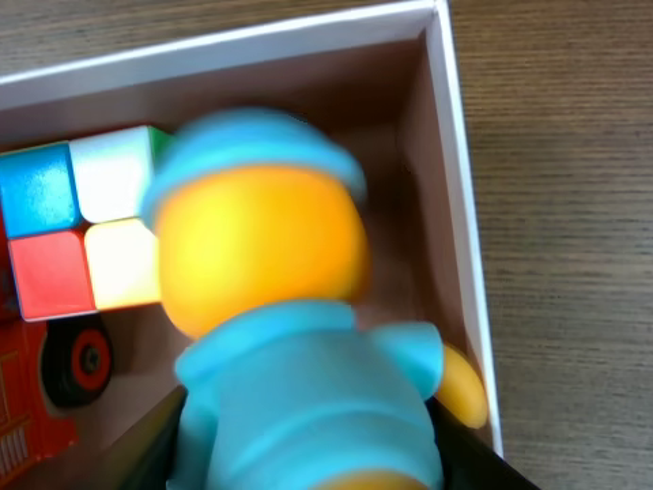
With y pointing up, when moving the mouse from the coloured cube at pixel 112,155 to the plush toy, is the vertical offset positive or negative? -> negative
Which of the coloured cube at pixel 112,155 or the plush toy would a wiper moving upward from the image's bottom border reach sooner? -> the plush toy
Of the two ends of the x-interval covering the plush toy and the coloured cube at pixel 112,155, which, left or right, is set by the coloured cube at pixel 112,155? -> left
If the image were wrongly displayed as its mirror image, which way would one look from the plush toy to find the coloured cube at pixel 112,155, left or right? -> right
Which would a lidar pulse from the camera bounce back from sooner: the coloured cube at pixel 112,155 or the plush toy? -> the plush toy
